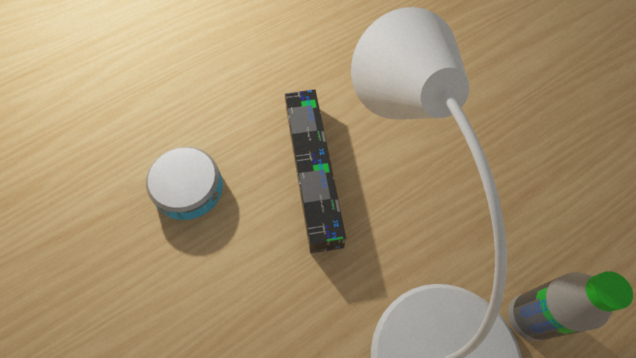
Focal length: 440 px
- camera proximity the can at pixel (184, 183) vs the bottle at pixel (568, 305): The bottle.
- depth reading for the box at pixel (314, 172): 51.6 centimeters.
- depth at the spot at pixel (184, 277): 50.1 centimeters.
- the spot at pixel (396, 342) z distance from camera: 45.7 centimeters.
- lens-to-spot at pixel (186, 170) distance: 52.0 centimeters.
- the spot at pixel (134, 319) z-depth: 48.1 centimeters.
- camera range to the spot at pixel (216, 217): 53.3 centimeters.
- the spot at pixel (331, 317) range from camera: 48.4 centimeters.
